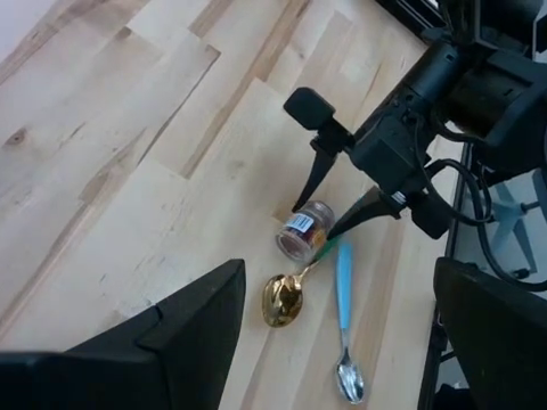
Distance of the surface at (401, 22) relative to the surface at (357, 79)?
Roughly 0.181 m
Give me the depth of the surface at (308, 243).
Roughly 0.342 m
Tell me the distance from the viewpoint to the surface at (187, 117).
Roughly 0.376 m
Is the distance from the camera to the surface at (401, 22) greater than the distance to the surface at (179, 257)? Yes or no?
Yes
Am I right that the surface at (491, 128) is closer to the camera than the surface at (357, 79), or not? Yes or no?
Yes
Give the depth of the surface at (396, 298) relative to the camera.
Roughly 0.406 m
